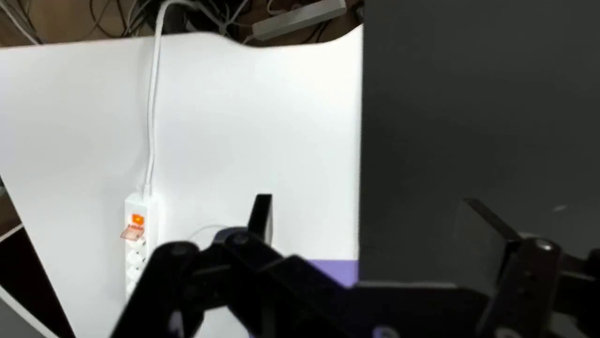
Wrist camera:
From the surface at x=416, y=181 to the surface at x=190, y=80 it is 41.4 cm.
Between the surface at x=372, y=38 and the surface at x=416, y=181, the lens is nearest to the surface at x=372, y=38.
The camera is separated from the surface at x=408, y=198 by 60.0 cm.
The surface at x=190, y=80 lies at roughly 56.5 cm from the camera.
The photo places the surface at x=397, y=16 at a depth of 49.4 cm.
